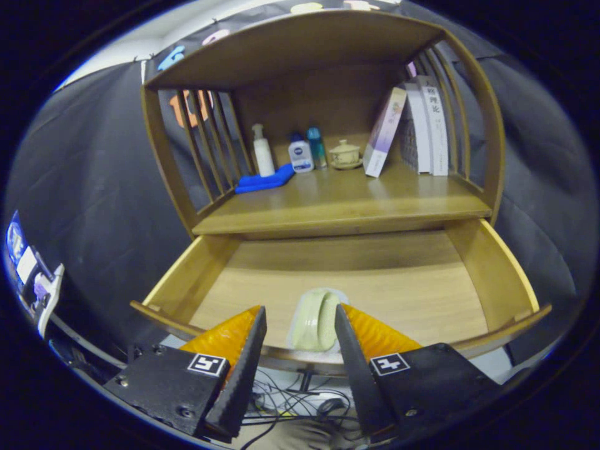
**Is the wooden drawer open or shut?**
open

**How far from the camera would you say the teal bottle at 317,145 is? Reply in plain English.**
The camera is separated from the teal bottle at 317,145 by 518 mm.

**Using depth, how far is the teal bottle at 317,145 from the spot at 349,200? Reply in plain English.**
A straight line from the teal bottle at 317,145 to the spot at 349,200 would be 285 mm long.

**I'd like the distance from the camera to the white pump bottle at 262,150. Reply in plain English.**
Measured from the camera, the white pump bottle at 262,150 is 540 mm away.

**Are the camera and the saucer at 346,167 more than 1000 mm apart? (yes/no)**
No.

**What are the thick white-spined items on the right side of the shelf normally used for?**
reading

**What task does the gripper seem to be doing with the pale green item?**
moving it into or out of the drawer

